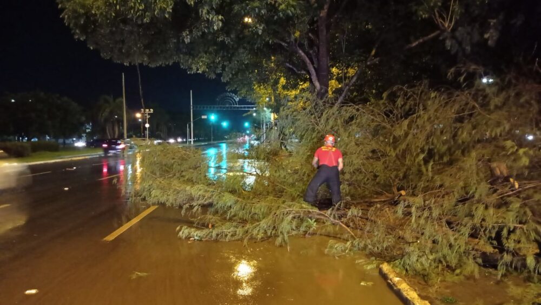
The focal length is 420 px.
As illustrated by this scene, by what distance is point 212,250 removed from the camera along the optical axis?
6.71m

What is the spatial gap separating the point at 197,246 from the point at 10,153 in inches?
1101

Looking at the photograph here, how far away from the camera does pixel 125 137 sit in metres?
41.5

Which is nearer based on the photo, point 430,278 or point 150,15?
point 430,278

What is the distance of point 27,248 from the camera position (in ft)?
22.1

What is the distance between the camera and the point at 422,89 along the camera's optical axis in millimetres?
7859

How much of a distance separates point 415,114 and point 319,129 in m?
2.02

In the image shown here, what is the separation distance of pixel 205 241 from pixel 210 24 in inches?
232

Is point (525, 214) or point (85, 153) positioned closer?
point (525, 214)

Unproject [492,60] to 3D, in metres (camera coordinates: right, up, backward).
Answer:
(5.35, 2.21, -10.13)

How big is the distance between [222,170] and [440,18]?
7.21m

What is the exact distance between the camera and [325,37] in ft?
40.5

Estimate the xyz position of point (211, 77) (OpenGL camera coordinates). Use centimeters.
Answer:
(-213, 271, -1524)

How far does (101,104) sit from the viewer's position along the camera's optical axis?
193ft

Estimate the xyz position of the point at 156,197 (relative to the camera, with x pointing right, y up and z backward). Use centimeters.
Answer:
(-269, -106, -991)

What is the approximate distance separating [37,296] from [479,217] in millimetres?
5382

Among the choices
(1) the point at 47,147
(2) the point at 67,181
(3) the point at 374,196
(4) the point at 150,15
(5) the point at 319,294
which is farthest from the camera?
(1) the point at 47,147

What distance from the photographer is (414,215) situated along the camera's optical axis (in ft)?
19.3

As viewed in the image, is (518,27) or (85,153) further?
(85,153)

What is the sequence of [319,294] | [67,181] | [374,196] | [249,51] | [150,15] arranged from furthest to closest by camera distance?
[67,181], [249,51], [150,15], [374,196], [319,294]

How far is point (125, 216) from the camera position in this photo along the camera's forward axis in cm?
923

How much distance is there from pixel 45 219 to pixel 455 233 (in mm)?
8038

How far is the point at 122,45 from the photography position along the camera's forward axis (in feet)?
42.2
